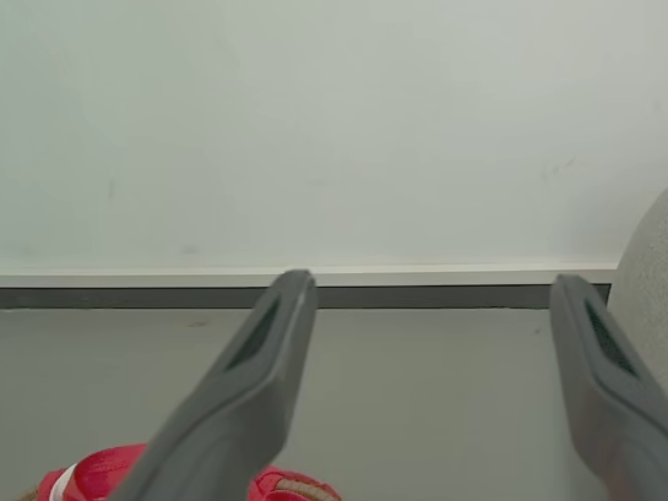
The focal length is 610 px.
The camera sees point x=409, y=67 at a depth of 64 centimeters.
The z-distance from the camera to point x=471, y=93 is 64 centimeters.
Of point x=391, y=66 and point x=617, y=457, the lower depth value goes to point x=617, y=457.
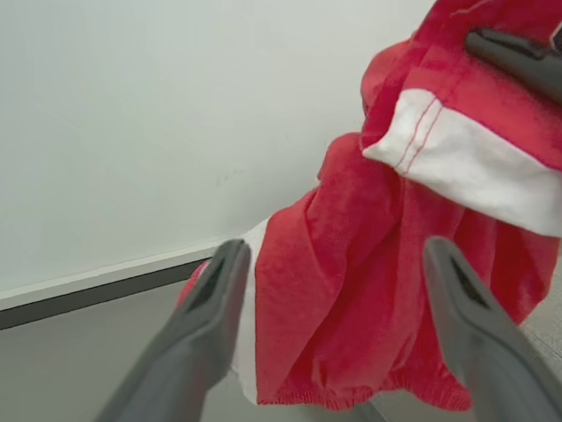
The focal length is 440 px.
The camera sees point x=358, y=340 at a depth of 18 centimeters.
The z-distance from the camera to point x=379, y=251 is 18 centimeters.
